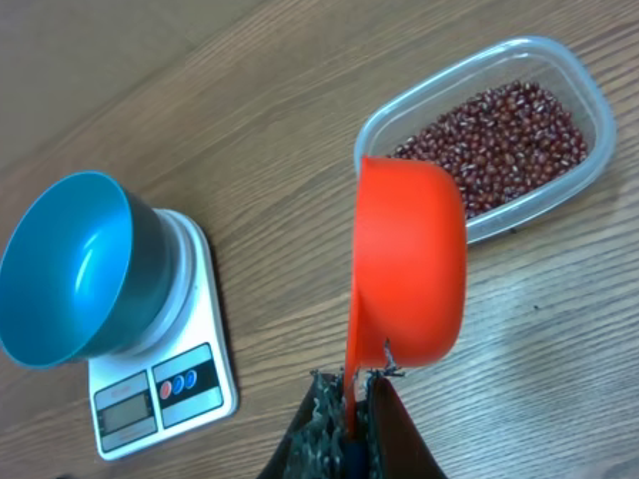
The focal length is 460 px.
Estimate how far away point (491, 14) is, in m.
0.408
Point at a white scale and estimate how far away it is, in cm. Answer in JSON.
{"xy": [163, 391], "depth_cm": 40.5}
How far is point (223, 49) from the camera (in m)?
0.548
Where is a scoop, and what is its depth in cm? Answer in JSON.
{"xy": [411, 224], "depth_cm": 9.6}
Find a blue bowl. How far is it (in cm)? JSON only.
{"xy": [84, 274], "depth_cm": 45.3}
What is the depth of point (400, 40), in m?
0.442
